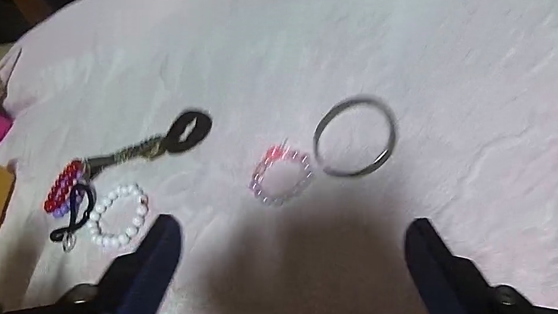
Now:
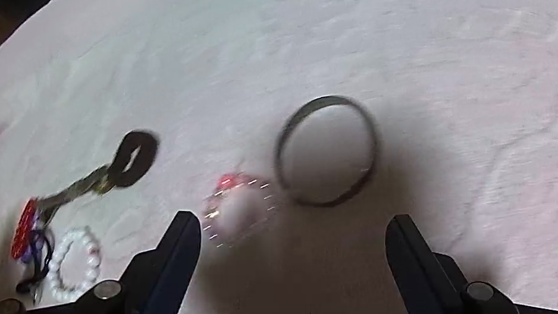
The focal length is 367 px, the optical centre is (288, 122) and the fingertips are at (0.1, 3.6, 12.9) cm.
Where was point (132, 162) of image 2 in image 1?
[188, 134]
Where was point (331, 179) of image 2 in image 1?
[357, 157]
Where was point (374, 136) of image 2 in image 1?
[393, 129]
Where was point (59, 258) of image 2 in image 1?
[100, 210]
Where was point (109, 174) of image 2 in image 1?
[162, 143]
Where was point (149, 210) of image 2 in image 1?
[200, 172]
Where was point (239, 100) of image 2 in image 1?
[285, 95]
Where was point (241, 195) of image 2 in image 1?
[284, 164]
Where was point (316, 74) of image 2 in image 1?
[351, 81]
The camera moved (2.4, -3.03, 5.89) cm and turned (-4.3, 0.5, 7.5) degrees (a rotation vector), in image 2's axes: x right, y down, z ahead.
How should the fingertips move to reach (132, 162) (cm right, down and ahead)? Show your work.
Match in image 1: (188, 134)
Lens distortion: too large to triangulate
Depth ≈ 25.0 cm
Right of the camera ≈ -11.4 cm
Down from the camera ≈ 3.0 cm
From the fingertips = (right, down, depth) - fingertips = (-11.4, 3.0, 25.0) - (0.1, 3.6, 12.9) = (-11.5, -0.6, 12.1) cm
Between the fingers? no
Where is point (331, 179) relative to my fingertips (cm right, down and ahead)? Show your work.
Match in image 1: (357, 157)
Lens distortion: small
With the camera's turn undone = (357, 157) rotated by (4.3, -0.5, -7.5) degrees = (356, 120)
Parallax in y = 120 - 179 = -59 px
Pixels from centre = 120 - 122 = -2 px
Depth = (focal length × move down - pixels from centre × move ahead) / parallax = (367 × (-3.03) - (-2) × 5.89) / (-59) = (-1112.01 - (-11.78)) / (-59) = -1100.23 / (-59) = 18.6 cm
Right of the camera = (x - centre x) × depth / focal length = (331 - 288) × 18.6 / 367 = 2.2 cm
Down from the camera = (y - centre y) × depth / focal length = (179 - 122) × 18.6 / 367 = 2.9 cm
From the fingertips = (right, down, depth) - fingertips = (2.2, 2.9, 18.6) - (0.1, 3.6, 12.9) = (2.1, -0.7, 5.7) cm
Between the fingers? no
